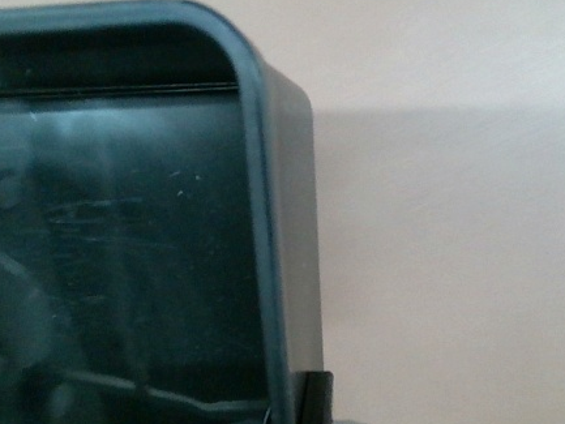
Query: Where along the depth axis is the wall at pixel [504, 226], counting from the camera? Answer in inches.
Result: 12.6 inches.
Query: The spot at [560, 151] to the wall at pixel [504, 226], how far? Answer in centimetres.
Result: 6.0 centimetres.
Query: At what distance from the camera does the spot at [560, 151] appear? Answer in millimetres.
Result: 308 millimetres.
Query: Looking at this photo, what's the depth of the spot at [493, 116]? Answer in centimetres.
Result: 31.0 centimetres.
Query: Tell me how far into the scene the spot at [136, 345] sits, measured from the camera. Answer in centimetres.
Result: 22.3 centimetres.
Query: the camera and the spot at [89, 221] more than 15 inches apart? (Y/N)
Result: N.
